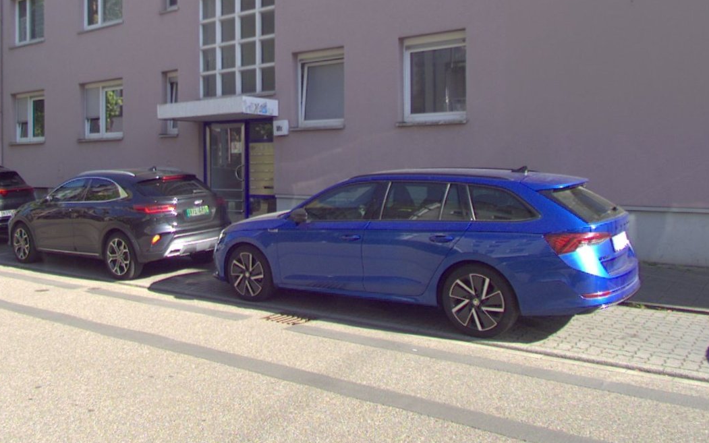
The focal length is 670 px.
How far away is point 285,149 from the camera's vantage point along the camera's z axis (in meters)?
12.8

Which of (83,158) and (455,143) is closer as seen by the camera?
(455,143)

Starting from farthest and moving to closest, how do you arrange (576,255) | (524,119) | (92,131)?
(92,131), (524,119), (576,255)

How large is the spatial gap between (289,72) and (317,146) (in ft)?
4.99

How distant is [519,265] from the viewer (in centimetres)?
614

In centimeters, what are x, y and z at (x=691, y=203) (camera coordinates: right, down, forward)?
(422, -26, 953)

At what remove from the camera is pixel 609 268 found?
238 inches

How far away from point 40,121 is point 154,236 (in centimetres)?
1416

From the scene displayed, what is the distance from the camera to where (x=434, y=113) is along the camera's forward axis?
37.6 ft

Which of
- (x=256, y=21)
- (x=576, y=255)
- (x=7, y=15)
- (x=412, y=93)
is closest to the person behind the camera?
(x=576, y=255)

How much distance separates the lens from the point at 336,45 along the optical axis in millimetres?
12026

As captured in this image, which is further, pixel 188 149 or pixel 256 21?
pixel 256 21

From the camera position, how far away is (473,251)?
6.28 m

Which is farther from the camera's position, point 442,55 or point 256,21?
point 256,21

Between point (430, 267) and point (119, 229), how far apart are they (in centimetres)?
449

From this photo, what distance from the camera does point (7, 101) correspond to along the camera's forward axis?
17.9 metres

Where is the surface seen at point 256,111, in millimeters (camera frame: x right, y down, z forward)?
(-1796, -1963, 12199)

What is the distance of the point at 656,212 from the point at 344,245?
489 cm

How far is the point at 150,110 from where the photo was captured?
14759mm

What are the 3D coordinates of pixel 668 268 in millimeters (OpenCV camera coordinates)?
(3960, 552, 9644)

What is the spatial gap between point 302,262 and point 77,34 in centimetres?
1198

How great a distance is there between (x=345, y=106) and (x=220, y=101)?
91.1 inches

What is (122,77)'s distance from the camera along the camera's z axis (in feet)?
49.8
